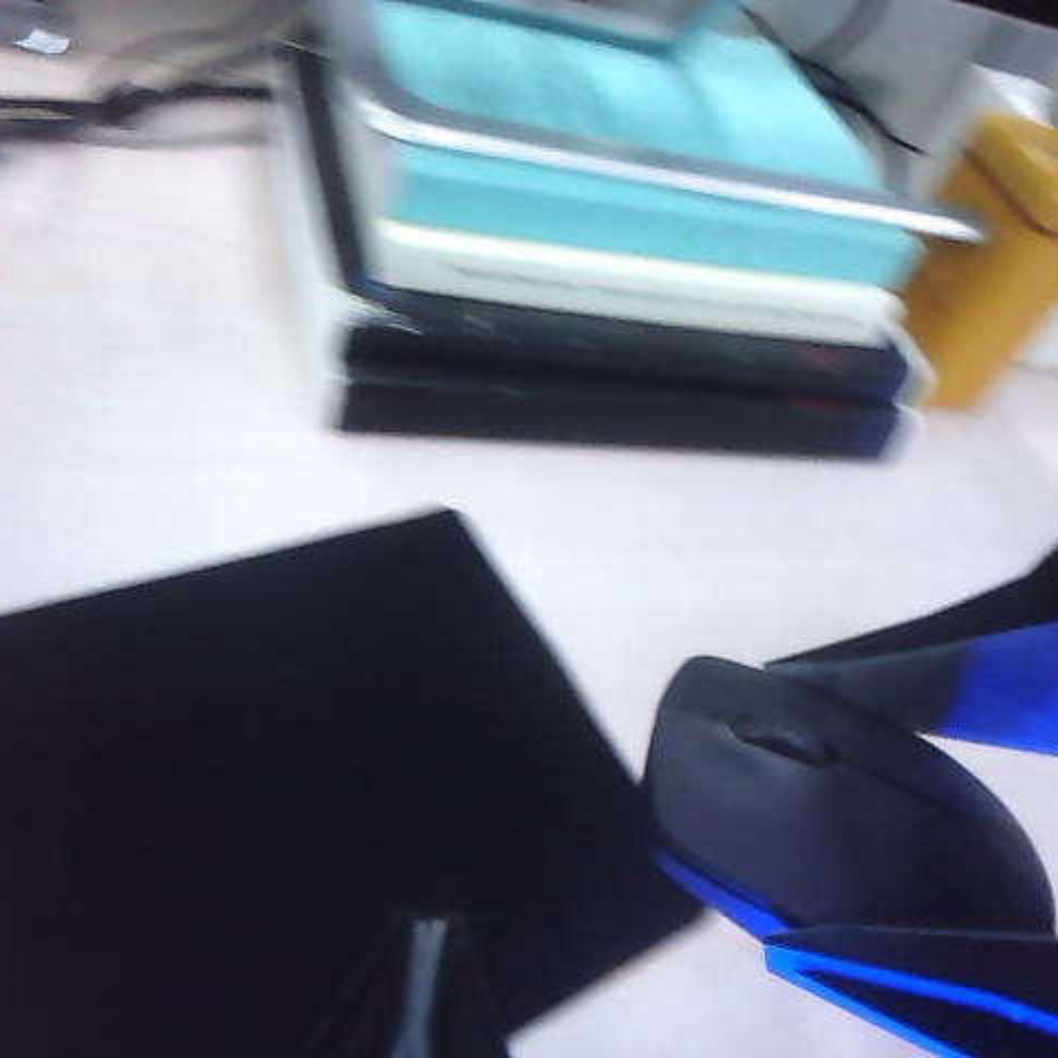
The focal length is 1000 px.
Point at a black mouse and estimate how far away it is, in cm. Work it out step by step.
Location: (812, 810)
Edges: (652, 754), (1053, 901)
Span in pixels = √((1053 - 652)² + (901 - 754)²) = 427 px
Physical span ≈ 8.6 cm
Distance from the camera = focal length · physical span / span in pixels = 1000 · 8.6 / 427 = 20.1 cm
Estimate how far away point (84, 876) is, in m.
0.272
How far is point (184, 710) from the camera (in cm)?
31.1
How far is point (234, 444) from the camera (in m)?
0.390
